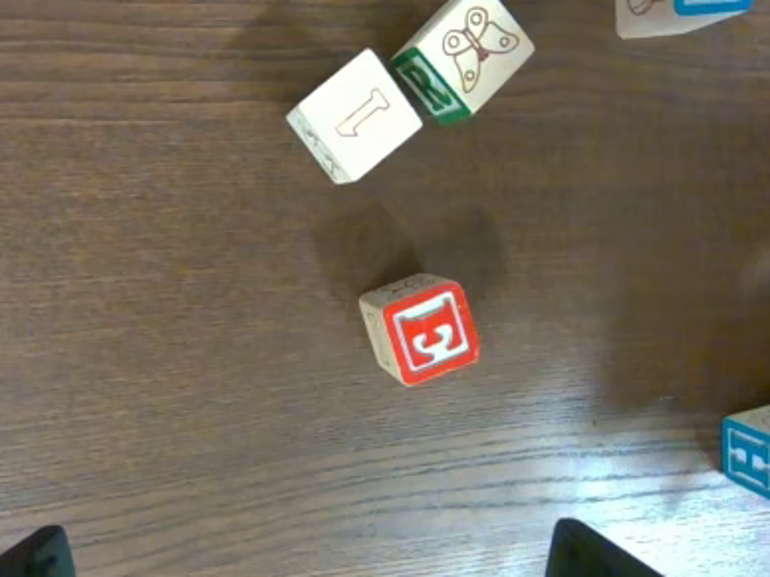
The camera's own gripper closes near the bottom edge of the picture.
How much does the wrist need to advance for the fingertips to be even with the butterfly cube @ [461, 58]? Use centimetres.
15.5 centimetres
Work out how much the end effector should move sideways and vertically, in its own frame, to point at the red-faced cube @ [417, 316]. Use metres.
0.036 metres right and 0.021 metres down
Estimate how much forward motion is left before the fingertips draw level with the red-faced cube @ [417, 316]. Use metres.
0.130 metres
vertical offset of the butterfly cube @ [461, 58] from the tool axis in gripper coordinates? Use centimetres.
6.0 centimetres up
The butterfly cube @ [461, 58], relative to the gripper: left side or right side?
right
